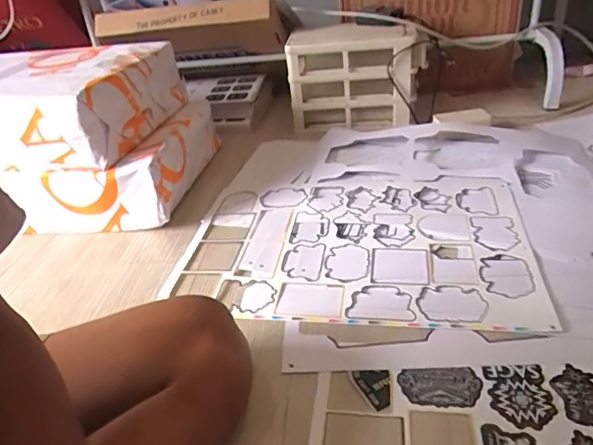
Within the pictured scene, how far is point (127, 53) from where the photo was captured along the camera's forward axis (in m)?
0.86

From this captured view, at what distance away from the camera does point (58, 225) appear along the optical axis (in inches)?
30.39

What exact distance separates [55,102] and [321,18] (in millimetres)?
708

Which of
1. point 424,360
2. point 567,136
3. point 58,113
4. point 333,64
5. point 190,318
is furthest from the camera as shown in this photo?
point 333,64

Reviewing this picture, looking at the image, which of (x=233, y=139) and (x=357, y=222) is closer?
(x=357, y=222)

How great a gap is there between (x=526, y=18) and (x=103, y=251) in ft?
3.14

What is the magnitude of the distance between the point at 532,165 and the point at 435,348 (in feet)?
1.42

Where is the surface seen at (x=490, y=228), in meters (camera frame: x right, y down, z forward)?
(0.270, 0.008, 0.661)

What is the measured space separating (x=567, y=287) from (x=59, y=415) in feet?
1.75

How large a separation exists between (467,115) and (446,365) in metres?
0.61

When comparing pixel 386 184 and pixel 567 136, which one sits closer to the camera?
pixel 386 184

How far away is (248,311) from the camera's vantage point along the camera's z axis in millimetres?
587

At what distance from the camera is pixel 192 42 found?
1.15 m

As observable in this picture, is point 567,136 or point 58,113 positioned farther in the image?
point 567,136

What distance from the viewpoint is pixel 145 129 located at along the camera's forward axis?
32.65 inches

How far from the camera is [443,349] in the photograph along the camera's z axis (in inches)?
19.87

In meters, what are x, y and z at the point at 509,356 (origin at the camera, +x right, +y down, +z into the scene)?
(0.218, 0.138, 0.484)

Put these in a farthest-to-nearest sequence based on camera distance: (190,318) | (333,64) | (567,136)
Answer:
(333,64) > (567,136) > (190,318)

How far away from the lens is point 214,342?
1.407 feet

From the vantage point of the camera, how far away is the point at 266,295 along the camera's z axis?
0.61 metres

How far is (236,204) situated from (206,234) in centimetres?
8.7

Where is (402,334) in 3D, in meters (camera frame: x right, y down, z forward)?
(0.120, 0.126, 0.534)

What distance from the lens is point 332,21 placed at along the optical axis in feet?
3.66
